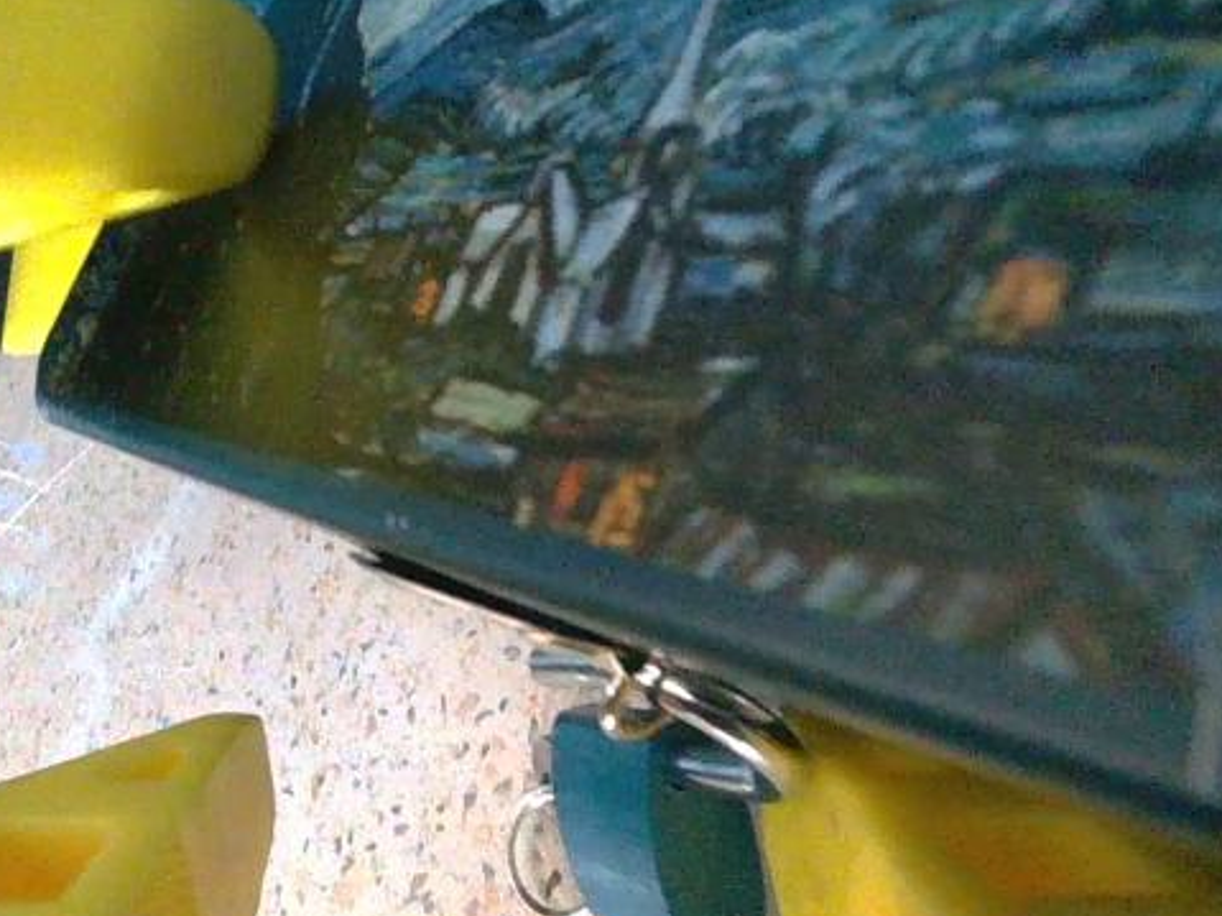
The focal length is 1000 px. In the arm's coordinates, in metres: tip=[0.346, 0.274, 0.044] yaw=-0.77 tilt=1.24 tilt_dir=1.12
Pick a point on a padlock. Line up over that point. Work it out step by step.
Padlock: at (659, 871)
Going straight down, the gripper lands at: (589, 787)
Offset right in the image ≈ 0.003 m
Offset up in the image ≈ -0.008 m
Image right, in the arm's axes = (cos(yaw), sin(yaw)) = (cos(-0.77), sin(-0.77)) = (0.718, -0.696)
Image up, in the arm's axes = (-sin(yaw), cos(yaw)) = (0.696, 0.718)
Move = offset right · image right + offset up · image up = 0.003 · (0.718, -0.696) + (-0.008) · (0.696, 0.718) = (-0.003, -0.008) m
Goal = tip + move = (0.346, 0.274) + (-0.003, -0.008) = (0.343, 0.266) m
Distance to move = √((-0.003)² + (-0.008)²) = 0.009 m
Lined up already (within 0.02 m)? 0.009 < 0.02, so yes
